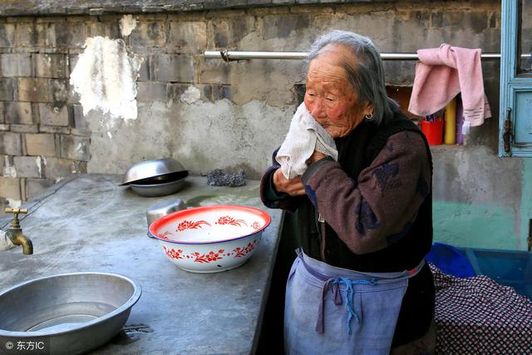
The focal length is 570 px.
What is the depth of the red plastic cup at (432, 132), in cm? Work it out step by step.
Edge pixels: (437, 118), (437, 145)
Real size ~ 19.7 cm
Size in the image = 145 - 118 = 27 px
Depth = focal length * real size / size in the image = 570 * 19.7 / 27 = 415.9 cm
